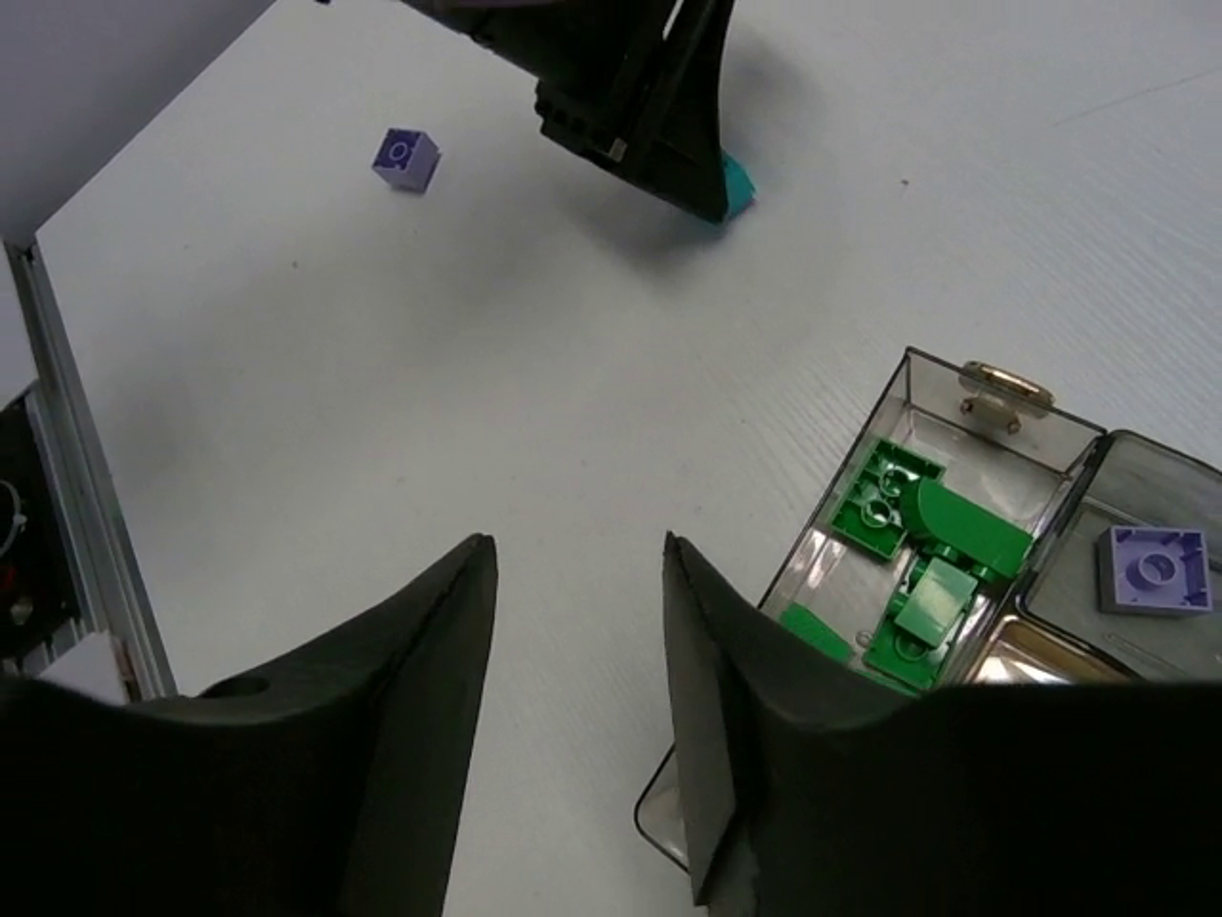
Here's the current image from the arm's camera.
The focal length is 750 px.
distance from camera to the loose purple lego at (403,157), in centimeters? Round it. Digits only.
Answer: 49
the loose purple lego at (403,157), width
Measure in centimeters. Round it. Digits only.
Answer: 4
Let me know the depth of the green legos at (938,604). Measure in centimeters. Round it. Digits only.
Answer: 29
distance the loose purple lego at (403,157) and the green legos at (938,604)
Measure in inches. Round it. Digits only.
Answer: 17
